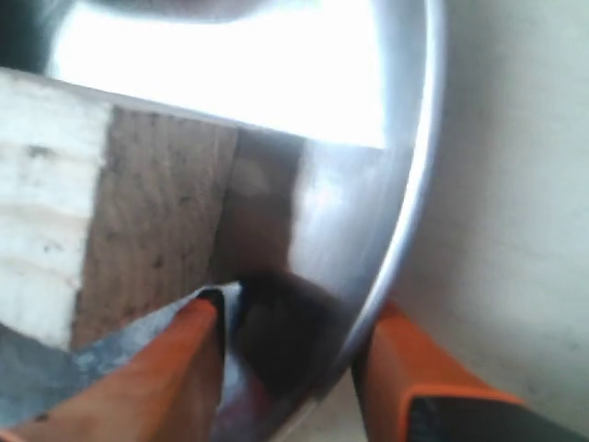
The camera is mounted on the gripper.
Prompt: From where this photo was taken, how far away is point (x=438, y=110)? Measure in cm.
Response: 9.1 cm

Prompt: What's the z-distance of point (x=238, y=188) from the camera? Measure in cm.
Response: 12.4 cm

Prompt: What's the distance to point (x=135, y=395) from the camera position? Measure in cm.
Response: 6.9 cm

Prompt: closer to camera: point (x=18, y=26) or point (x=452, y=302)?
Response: Point (x=452, y=302)

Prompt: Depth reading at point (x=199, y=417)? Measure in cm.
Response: 9.1 cm

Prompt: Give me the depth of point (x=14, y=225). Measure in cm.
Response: 8.7 cm

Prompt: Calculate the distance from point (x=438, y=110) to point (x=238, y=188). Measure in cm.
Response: 5.7 cm

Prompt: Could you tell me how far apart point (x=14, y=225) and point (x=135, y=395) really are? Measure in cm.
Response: 4.2 cm

